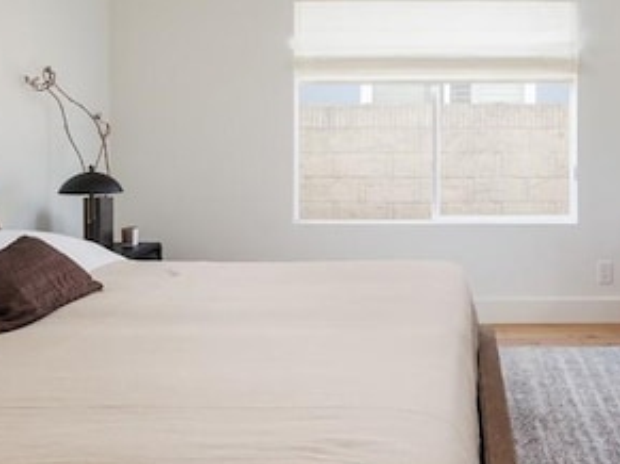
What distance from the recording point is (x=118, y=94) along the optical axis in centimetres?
426

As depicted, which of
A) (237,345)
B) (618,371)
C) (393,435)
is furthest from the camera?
(618,371)

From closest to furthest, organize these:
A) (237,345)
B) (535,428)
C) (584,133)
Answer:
(237,345) → (535,428) → (584,133)

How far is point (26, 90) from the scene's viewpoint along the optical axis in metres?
3.47

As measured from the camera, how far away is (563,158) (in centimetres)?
396

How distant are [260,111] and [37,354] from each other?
254 centimetres

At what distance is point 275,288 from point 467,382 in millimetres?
902

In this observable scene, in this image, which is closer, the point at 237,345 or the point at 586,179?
the point at 237,345

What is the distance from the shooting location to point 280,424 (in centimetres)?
129

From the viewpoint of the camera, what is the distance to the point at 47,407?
146cm

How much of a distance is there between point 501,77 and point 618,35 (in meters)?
0.75

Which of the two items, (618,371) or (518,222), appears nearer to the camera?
(618,371)

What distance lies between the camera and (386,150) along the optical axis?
13.6 ft

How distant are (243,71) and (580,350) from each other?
2.51m

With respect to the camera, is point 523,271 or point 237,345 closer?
point 237,345

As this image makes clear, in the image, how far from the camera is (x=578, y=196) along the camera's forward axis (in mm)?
3877

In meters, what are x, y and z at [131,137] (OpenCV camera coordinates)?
(-1.07, -0.60, 4.28)

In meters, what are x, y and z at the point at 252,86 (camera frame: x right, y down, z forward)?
(-0.34, -0.90, 4.12)

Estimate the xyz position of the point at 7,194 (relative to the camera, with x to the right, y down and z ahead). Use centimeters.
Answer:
(-138, -19, 339)

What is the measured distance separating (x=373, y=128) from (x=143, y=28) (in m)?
1.53

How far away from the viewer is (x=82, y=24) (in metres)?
3.92

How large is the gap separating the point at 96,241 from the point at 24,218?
1.13 feet

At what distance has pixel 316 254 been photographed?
419 centimetres
